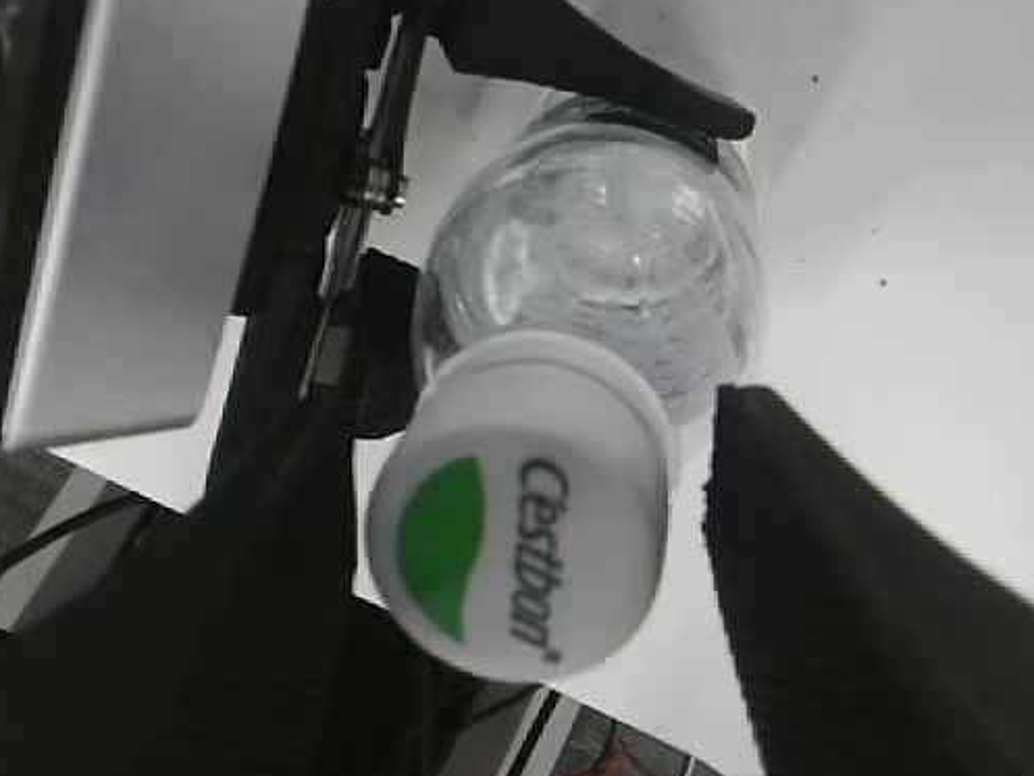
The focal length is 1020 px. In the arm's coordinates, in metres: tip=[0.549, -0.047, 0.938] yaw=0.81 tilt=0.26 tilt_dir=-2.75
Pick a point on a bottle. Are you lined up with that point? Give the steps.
Bottle: pixel (587, 311)
Going straight down, the gripper lands at: (533, 469)
Gap right in the image ≈ -0.001 m
Gap up in the image ≈ 0.005 m
Image right, in the arm's axes = (cos(yaw), sin(yaw)) = (cos(0.81), sin(0.81)) = (0.689, 0.724)
Image up, in the arm's axes = (-sin(yaw), cos(yaw)) = (-0.724, 0.689)
Move = gap right × image right + gap up × image up = -0.001 × (0.689, 0.724) + 0.005 × (-0.724, 0.689) = (-0.004, 0.003) m
New position = tip + move = (0.549, -0.047) + (-0.004, 0.003) = (0.545, -0.044) m
Distance to move = √((-0.004)² + 0.003²) = 0.005 m
Lined up (within 0.02 m)? 0.005 < 0.02, so yes
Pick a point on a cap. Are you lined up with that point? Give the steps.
Cap: pixel (519, 514)
Going straight down, the gripper lands at: (533, 469)
Gap right in the image ≈ 0.003 m
Gap up in the image ≈ 0.007 m, ignoring height (the point only appears below the landing spot because of the viewpoint)
Image right, in the arm's axes = (cos(yaw), sin(yaw)) = (cos(0.81), sin(0.81)) = (0.689, 0.724)
Image up, in the arm's axes = (-sin(yaw), cos(yaw)) = (-0.724, 0.689)
Move = gap right × image right + gap up × image up = 0.003 × (0.689, 0.724) + 0.007 × (-0.724, 0.689) = (-0.003, 0.007) m
New position = tip + move = (0.549, -0.047) + (-0.003, 0.007) = (0.546, -0.040) m
Distance to move = √((-0.003)² + 0.007²) = 0.008 m
Lined up (within 0.02 m)? 0.008 < 0.02, so yes
